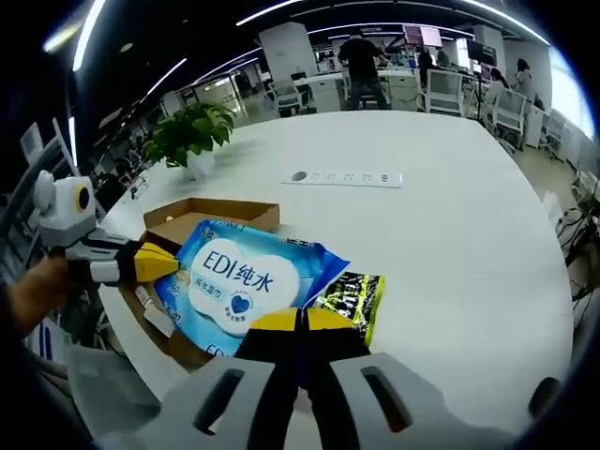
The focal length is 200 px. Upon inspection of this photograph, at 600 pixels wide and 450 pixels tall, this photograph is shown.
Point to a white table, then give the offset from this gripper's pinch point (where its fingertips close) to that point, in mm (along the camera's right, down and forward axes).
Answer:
[450, 234], offset (245, -32, 139)

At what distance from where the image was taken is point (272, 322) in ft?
0.297

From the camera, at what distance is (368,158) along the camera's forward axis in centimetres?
48.5

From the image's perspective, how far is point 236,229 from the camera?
0.180 meters

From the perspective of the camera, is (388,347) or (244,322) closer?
(244,322)

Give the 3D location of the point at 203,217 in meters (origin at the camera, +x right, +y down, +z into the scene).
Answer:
(-0.234, -0.009, 0.439)

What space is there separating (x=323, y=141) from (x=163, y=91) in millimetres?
6982

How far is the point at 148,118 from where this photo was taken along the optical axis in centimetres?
439.0

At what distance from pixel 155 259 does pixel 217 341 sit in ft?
0.313

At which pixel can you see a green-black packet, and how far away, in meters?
(352,295), 0.252 meters

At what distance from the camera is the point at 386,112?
73.8cm

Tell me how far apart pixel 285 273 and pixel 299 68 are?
19.004 feet

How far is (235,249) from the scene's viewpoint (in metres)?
0.167

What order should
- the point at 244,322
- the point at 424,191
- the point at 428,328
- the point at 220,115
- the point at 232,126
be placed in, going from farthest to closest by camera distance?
1. the point at 232,126
2. the point at 220,115
3. the point at 424,191
4. the point at 428,328
5. the point at 244,322

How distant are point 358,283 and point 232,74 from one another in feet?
21.950

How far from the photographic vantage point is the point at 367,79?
6.500 ft

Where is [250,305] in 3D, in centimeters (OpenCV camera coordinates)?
(-3.6, 6.0, 13.0)

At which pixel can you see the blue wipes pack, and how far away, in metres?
(248, 281), 0.143 metres

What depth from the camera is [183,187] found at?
27.77 inches

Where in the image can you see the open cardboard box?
(211, 215)

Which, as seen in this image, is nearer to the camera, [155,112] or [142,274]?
[142,274]

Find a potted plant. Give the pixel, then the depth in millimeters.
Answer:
[187, 136], 559 millimeters
